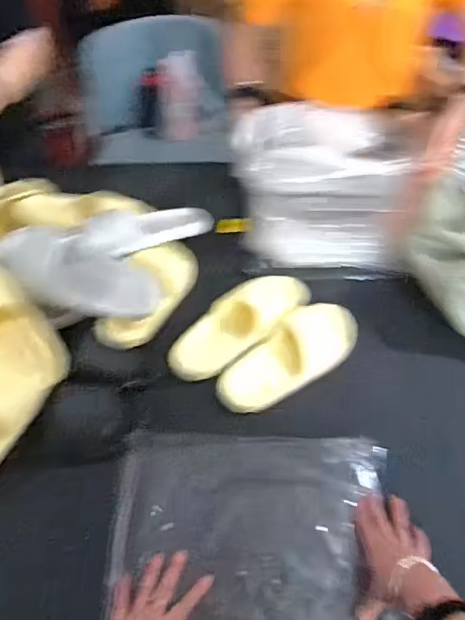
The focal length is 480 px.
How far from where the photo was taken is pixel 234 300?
84.8 centimetres

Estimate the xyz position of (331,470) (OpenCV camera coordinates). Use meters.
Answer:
(0.153, 0.247, 0.726)

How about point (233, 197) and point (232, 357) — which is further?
point (233, 197)

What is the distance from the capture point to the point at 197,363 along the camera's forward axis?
792mm

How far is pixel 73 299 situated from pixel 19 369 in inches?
5.33

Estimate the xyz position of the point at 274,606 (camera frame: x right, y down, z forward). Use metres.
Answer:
(0.056, 0.395, 0.636)

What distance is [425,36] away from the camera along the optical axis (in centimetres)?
88.4

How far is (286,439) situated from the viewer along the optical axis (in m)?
0.77

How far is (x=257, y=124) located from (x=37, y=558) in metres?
0.81

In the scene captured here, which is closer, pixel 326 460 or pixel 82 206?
pixel 326 460

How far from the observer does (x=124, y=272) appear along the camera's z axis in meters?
0.83

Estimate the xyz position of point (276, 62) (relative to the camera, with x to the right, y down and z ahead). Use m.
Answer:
(0.093, -0.514, 0.995)

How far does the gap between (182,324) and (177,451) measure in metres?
0.22

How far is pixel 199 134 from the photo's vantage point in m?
1.64

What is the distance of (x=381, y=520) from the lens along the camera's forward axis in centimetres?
67.2

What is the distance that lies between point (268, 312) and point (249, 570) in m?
0.39

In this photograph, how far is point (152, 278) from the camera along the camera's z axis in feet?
2.78

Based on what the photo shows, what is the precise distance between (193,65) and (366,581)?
152.7 centimetres

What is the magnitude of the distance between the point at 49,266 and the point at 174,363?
25.1 centimetres

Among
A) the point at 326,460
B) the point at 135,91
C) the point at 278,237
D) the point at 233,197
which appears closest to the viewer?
the point at 326,460

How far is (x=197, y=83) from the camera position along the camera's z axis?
159.2cm

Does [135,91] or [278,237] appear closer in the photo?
[278,237]

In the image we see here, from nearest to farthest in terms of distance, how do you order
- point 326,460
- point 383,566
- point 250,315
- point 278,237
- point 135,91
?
point 383,566 → point 326,460 → point 250,315 → point 278,237 → point 135,91
